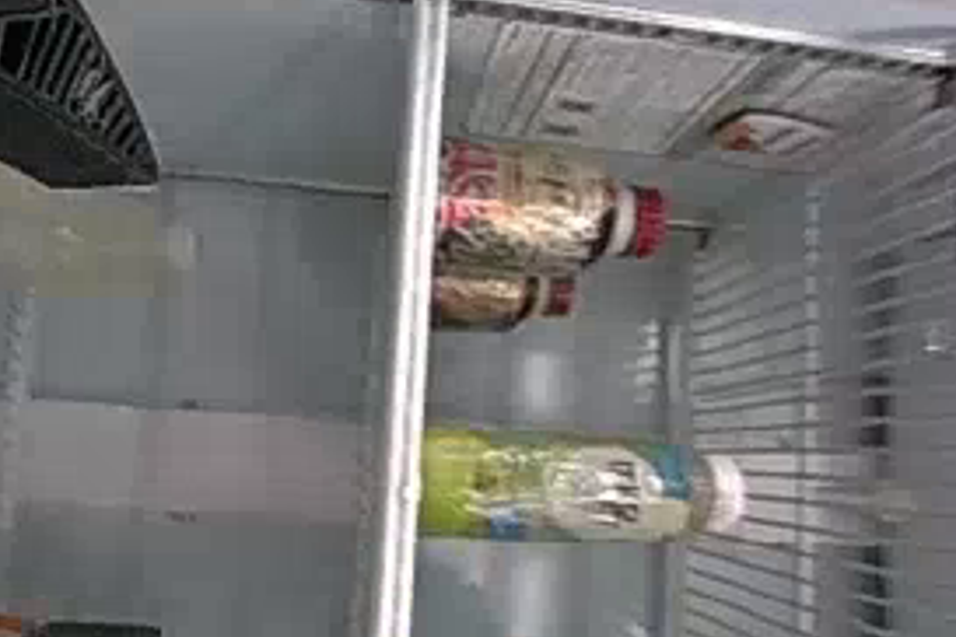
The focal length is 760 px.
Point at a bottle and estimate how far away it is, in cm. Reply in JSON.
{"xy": [537, 218], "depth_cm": 37.4}
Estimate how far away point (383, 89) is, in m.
0.46
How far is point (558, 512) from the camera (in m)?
0.37
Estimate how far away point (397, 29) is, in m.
0.39
